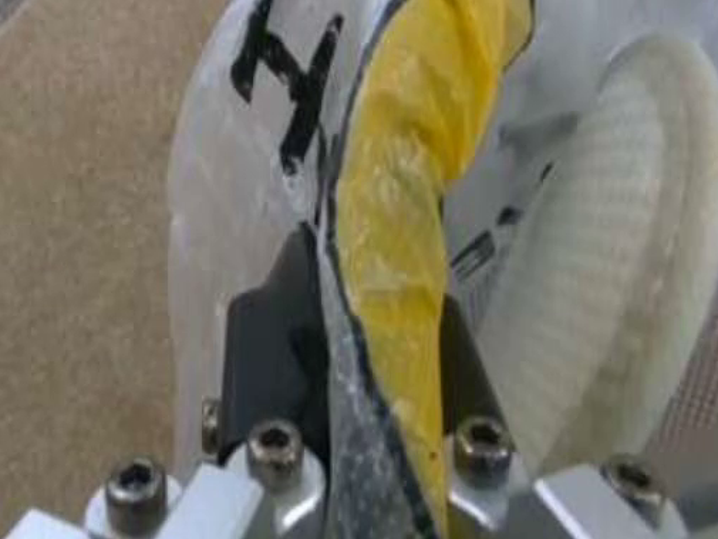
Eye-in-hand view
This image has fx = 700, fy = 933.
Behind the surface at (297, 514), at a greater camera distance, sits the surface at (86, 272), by 33.5 centimetres.
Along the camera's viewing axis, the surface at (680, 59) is 15.1 centimetres out.
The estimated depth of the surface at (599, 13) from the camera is 14.4 centimetres.
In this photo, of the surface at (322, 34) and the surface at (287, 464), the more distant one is the surface at (322, 34).
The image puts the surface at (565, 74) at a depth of 14.9 centimetres.
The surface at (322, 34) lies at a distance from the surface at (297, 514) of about 7.0 centimetres.
